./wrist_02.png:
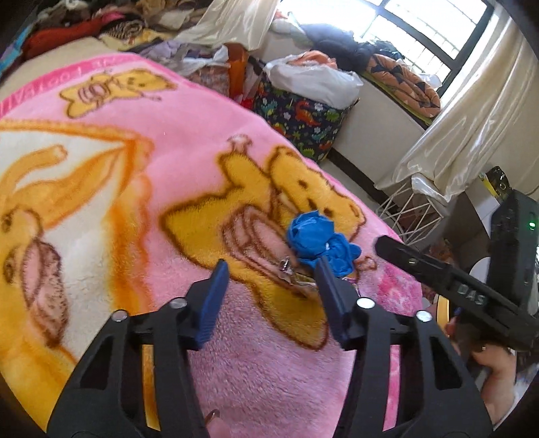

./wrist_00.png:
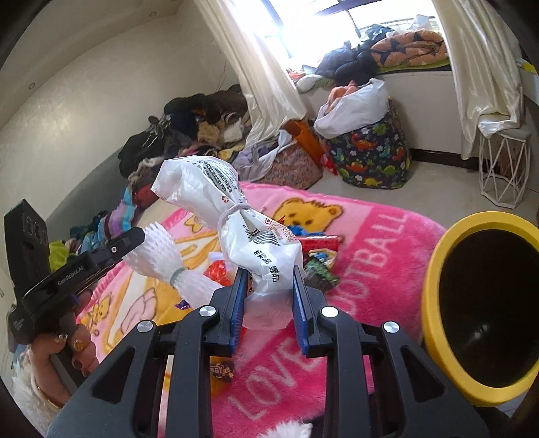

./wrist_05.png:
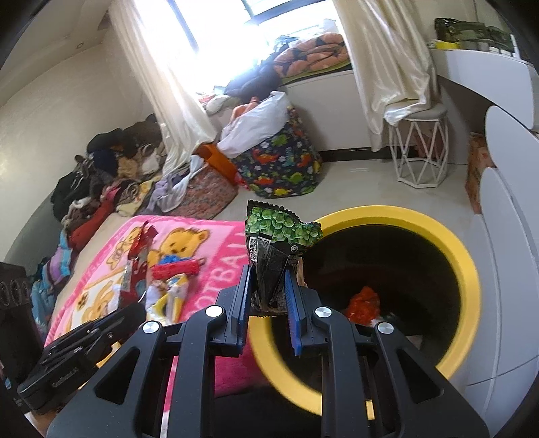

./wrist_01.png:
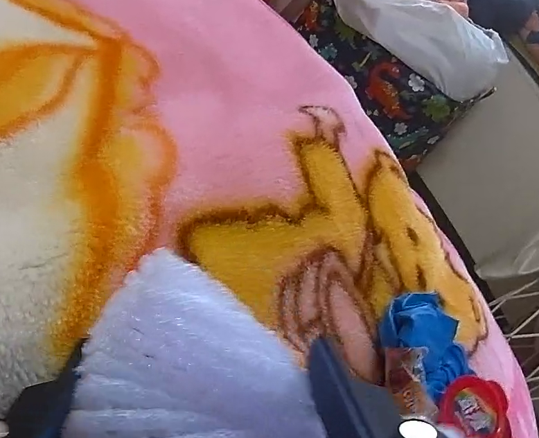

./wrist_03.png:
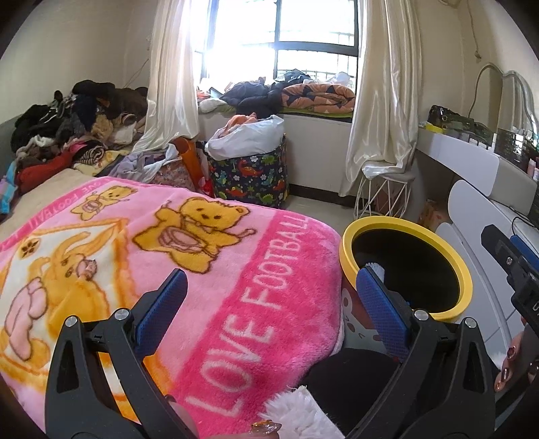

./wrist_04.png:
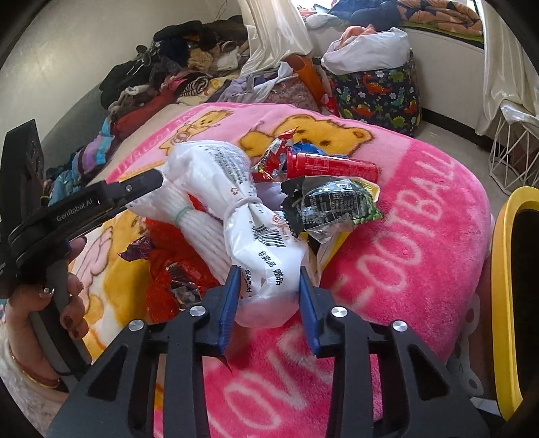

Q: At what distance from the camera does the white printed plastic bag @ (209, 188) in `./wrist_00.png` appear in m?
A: The white printed plastic bag @ (209, 188) in `./wrist_00.png` appears at a camera distance of 0.149 meters.
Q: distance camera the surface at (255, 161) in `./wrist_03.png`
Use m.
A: Relative to the camera, the surface at (255, 161) in `./wrist_03.png` sits at a depth of 1.160 meters.
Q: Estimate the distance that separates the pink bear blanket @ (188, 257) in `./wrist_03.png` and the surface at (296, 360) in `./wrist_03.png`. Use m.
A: A straight line from the pink bear blanket @ (188, 257) in `./wrist_03.png` to the surface at (296, 360) in `./wrist_03.png` would be 0.221 meters long.
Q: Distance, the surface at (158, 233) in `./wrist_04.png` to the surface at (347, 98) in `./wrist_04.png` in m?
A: The Euclidean distance from the surface at (158, 233) in `./wrist_04.png` to the surface at (347, 98) in `./wrist_04.png` measures 1.133 meters.
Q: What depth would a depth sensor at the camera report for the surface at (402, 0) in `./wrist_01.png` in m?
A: The distance between the lens and the surface at (402, 0) in `./wrist_01.png` is 0.848 meters.
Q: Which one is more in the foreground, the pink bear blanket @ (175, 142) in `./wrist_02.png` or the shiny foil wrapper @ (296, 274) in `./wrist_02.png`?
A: Of the pink bear blanket @ (175, 142) in `./wrist_02.png` and the shiny foil wrapper @ (296, 274) in `./wrist_02.png`, nearest the camera position is the shiny foil wrapper.
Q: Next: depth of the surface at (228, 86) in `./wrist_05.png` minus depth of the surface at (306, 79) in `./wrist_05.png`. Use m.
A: The camera's distance to the surface at (228, 86) in `./wrist_05.png` is greater than its distance to the surface at (306, 79) in `./wrist_05.png` by 0.380 meters.
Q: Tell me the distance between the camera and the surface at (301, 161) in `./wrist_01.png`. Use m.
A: Looking through the camera, the surface at (301, 161) in `./wrist_01.png` is about 0.199 meters away.
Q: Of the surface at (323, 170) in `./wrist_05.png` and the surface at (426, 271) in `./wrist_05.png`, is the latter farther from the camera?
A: No
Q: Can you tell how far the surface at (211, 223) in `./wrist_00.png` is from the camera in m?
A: The range from the camera to the surface at (211, 223) in `./wrist_00.png` is 0.151 meters.
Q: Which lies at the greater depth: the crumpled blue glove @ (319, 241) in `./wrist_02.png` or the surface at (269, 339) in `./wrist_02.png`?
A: Of the crumpled blue glove @ (319, 241) in `./wrist_02.png` and the surface at (269, 339) in `./wrist_02.png`, the one farther from the camera is the crumpled blue glove @ (319, 241) in `./wrist_02.png`.
